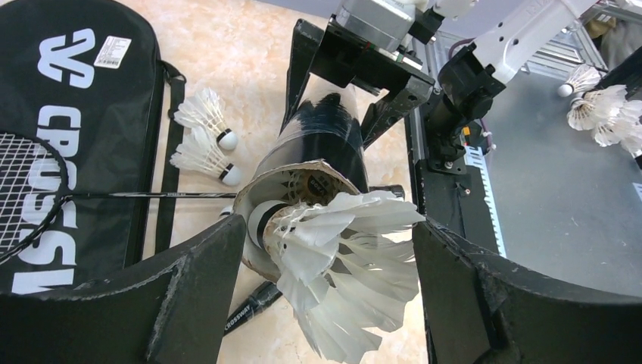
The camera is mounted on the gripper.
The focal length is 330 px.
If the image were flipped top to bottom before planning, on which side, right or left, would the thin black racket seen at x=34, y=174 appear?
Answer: left
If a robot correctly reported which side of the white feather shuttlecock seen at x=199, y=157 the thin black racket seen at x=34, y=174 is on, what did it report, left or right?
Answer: left
